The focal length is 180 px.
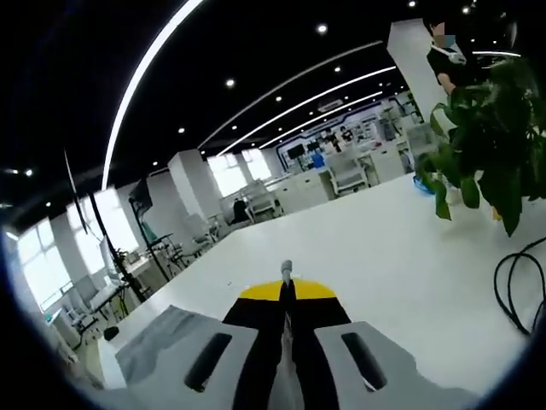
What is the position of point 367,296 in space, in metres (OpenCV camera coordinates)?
(0.153, 0.175, 0.263)

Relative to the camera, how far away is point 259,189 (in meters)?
3.16

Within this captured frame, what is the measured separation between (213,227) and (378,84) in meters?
6.43

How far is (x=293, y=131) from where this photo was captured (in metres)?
5.47

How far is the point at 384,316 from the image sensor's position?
7.97 inches

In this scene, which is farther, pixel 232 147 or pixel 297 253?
pixel 232 147

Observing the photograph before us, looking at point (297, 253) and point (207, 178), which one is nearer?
point (297, 253)

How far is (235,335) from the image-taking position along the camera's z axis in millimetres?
53

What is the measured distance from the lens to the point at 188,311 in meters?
0.43

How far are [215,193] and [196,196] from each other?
0.61m

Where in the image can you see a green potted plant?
[486,162]

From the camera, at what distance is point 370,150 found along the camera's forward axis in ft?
7.59

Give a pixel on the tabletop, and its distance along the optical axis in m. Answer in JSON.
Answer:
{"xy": [384, 248], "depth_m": 0.366}

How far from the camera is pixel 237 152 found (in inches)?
215.04

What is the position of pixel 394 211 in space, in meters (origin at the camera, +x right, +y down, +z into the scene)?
(0.361, 0.039, 0.497)

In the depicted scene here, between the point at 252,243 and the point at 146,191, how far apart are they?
152.6 centimetres

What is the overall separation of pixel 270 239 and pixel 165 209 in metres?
4.77

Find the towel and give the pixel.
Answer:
(158, 341)

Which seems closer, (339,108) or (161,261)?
(161,261)

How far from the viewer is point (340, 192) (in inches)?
102.02
